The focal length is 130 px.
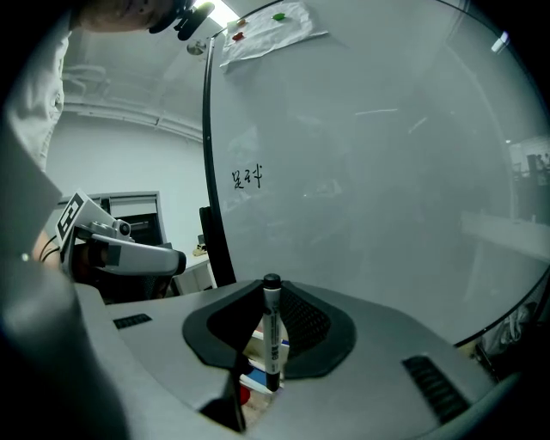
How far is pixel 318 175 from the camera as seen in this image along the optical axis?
0.421 feet

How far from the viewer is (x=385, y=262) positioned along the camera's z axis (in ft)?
0.358

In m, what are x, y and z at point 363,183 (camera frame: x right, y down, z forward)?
(0.087, -0.035, 0.111)

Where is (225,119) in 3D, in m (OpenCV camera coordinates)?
(-0.077, -0.155, 0.167)

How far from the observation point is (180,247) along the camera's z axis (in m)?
1.787

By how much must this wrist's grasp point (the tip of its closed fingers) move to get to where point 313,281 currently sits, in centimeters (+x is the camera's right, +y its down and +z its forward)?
(5.3, 2.3, 3.9)

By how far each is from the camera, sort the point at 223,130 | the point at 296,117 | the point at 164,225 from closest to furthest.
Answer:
1. the point at 296,117
2. the point at 223,130
3. the point at 164,225

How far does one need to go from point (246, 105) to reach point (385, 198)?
213 millimetres

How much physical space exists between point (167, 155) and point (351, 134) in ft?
8.702

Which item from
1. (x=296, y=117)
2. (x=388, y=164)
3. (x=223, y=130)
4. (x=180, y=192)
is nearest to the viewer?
(x=388, y=164)

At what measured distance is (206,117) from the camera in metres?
0.182

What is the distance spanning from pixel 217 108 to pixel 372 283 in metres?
0.336

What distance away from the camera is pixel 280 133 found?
0.137 meters

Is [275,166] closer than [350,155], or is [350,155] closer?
[350,155]

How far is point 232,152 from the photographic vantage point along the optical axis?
0.168 metres

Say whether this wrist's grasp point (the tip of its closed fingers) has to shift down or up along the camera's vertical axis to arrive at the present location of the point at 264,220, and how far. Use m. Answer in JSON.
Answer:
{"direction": "up", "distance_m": 0.051}

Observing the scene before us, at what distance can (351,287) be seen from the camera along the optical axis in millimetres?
127

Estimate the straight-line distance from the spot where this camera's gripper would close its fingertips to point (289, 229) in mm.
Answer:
63

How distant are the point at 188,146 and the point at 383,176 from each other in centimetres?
294.4

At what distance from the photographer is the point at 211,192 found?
0.192 metres

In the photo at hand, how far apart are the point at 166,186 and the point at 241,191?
91.56 inches

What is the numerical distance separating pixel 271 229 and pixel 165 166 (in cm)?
250.3

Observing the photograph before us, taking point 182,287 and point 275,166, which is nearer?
point 275,166

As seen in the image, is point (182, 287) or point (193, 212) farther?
point (193, 212)

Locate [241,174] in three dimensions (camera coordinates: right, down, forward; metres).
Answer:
(-0.046, -0.059, 0.167)

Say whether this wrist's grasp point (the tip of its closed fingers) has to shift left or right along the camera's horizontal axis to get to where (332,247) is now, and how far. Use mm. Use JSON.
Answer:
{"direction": "right", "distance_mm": 69}

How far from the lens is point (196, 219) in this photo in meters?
2.105
